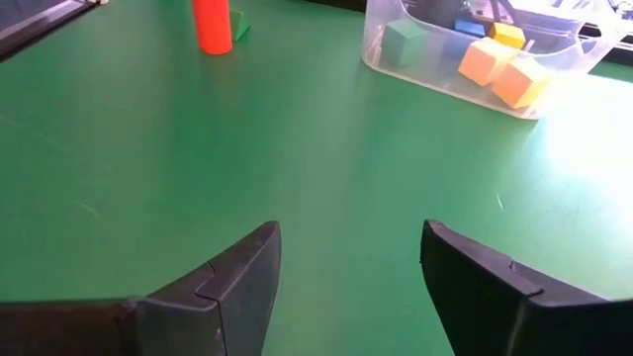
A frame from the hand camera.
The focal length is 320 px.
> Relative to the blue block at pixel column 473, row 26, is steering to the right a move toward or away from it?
toward
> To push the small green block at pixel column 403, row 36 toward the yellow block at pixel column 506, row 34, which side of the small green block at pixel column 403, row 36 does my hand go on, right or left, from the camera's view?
left
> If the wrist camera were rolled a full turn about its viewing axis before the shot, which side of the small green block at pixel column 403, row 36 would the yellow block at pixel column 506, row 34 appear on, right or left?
right
